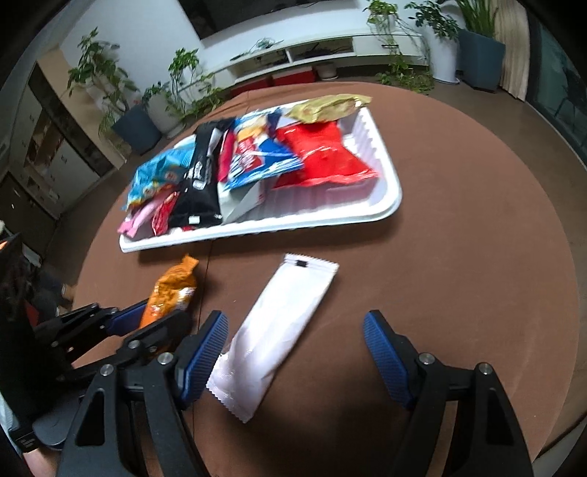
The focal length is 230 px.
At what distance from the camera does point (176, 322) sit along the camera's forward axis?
13.6cm

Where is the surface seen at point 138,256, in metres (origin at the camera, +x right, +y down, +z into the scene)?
(-0.185, 0.002, 0.223)

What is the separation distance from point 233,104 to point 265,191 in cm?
35.2

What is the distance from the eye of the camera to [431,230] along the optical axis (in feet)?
0.491

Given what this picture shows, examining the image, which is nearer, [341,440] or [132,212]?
[341,440]

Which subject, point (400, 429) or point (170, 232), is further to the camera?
point (170, 232)

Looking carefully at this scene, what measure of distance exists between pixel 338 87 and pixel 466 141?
0.827 feet

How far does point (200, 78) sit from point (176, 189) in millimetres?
2061

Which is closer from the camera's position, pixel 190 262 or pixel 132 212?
pixel 190 262

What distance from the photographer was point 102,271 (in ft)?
0.783

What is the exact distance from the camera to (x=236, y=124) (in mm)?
218

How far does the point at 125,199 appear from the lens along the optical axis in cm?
32.4

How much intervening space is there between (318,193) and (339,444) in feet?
0.648

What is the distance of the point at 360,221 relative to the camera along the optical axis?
142 mm

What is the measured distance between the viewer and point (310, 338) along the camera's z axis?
13.8cm

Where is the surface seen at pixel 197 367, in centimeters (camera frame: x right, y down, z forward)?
(-3.8, 4.4, 7.4)

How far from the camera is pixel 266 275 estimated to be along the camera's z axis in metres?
0.169

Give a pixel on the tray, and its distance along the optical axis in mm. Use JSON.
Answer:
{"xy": [330, 216], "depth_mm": 144}
